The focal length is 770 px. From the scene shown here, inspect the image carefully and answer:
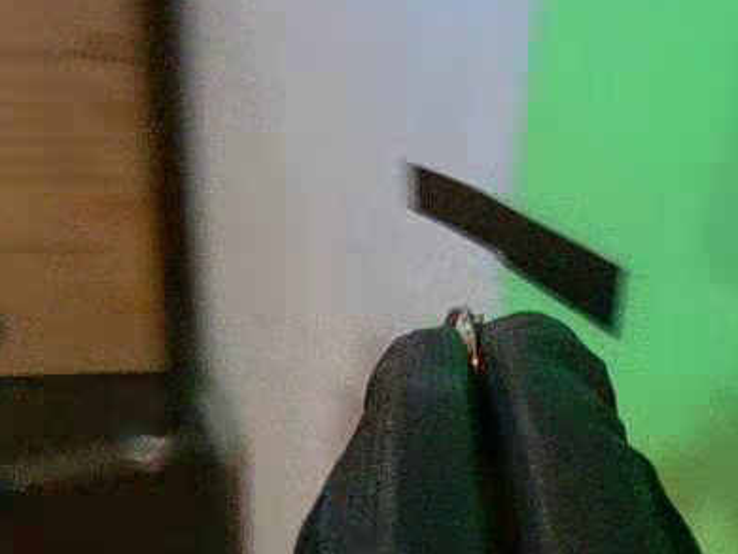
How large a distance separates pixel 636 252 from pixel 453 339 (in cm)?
8.3

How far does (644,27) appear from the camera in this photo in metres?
0.152

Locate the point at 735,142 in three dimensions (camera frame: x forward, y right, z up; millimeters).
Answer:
(133, 65, 24)

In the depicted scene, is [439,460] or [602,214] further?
[602,214]

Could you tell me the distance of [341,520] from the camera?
65mm

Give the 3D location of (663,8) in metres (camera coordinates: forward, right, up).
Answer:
(0.146, 0.058, 0.053)

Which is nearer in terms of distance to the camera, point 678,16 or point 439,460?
point 439,460

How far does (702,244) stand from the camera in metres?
0.142

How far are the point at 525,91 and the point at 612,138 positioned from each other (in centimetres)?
3.9

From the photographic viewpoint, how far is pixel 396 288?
29.0 centimetres

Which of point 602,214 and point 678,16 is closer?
point 678,16

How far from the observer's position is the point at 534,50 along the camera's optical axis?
191 millimetres

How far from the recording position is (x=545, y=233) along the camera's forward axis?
19.5cm

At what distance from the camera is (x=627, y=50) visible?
6.21 inches

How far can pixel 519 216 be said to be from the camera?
0.206 m

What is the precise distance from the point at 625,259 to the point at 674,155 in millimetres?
27

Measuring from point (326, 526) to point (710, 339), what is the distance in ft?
0.341

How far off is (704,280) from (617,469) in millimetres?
89

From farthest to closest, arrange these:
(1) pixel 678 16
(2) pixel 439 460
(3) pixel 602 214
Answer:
(3) pixel 602 214
(1) pixel 678 16
(2) pixel 439 460

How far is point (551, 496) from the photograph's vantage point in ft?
0.206

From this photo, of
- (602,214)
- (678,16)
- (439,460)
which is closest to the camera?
(439,460)

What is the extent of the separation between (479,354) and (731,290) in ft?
0.230

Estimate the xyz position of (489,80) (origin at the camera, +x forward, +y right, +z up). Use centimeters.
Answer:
(21.2, 3.4, 5.5)
